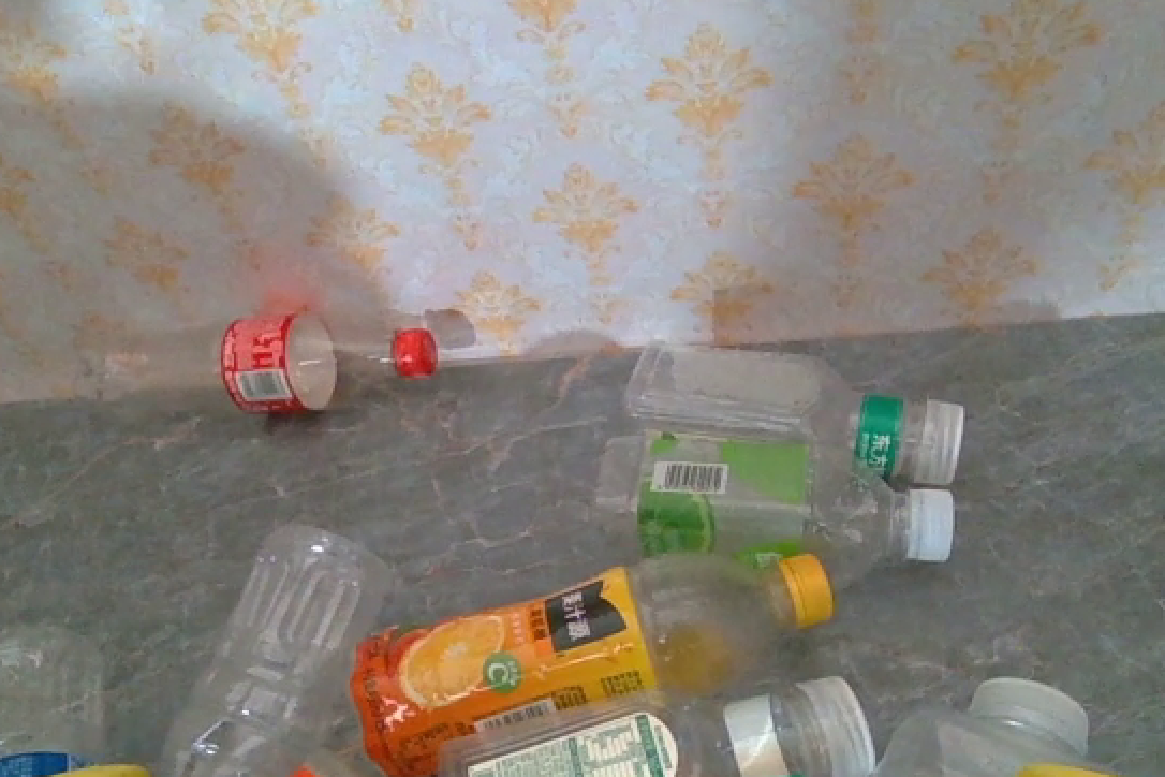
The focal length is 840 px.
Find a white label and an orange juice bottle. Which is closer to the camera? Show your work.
White label: pixel (623, 758), depth ≈ 30.5 cm
Orange juice bottle: pixel (681, 623), depth ≈ 34.2 cm
Depths: 30.5 < 34.2
Closer to the camera: white label
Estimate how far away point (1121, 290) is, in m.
0.469
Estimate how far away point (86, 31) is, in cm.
42.2
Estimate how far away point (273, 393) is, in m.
0.519
